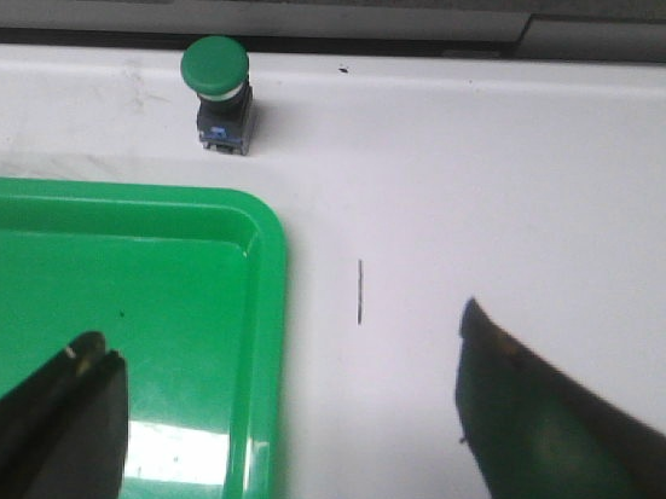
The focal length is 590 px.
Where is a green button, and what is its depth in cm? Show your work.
Location: (215, 64)
Opposite edges: (181, 66), (248, 66)
Apparent size = 248 − 181 = 67 px
True size ≈ 3.7 cm
Distance = focal length × true size ÷ apparent size = 590 × 3.7 ÷ 67 = 32.6 cm
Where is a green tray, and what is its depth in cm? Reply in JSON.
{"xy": [9, 267], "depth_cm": 36.2}
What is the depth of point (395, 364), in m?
0.337
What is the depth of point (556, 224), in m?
0.368
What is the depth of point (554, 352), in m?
0.338
